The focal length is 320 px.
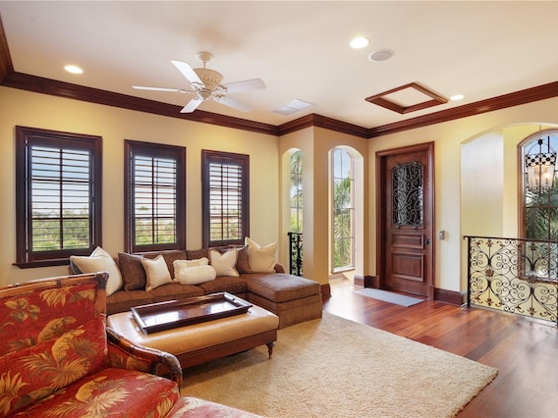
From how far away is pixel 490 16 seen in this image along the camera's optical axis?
237 cm

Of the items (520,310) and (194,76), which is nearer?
(194,76)

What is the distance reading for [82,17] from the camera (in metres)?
2.52

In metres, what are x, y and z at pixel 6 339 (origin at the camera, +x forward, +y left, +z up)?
(1.64, 1.34, -0.65)

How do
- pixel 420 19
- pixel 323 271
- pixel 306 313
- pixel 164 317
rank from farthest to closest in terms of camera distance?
pixel 323 271 → pixel 306 313 → pixel 164 317 → pixel 420 19

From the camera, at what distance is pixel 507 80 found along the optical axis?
356cm

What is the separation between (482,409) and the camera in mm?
2191

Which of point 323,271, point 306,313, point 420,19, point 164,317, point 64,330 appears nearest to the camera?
point 64,330

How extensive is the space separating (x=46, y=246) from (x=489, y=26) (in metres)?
4.94

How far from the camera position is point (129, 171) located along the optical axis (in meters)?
4.35

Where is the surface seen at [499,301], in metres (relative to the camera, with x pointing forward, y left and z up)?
(4.64, -3.29, -1.38)

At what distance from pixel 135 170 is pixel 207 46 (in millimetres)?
2179

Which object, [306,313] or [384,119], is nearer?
[306,313]

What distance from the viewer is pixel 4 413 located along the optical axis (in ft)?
4.90

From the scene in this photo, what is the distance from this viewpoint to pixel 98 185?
4.13 m

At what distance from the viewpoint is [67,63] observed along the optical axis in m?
3.34

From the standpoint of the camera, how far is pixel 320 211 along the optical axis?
515cm

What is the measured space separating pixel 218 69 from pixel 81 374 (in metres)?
2.87

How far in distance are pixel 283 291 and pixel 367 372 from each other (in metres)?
1.35

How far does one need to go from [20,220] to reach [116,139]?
1408 millimetres

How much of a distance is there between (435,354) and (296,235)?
3.04 metres

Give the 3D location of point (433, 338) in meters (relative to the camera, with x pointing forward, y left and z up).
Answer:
(3.44, -1.70, -1.42)

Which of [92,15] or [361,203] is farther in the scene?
[361,203]
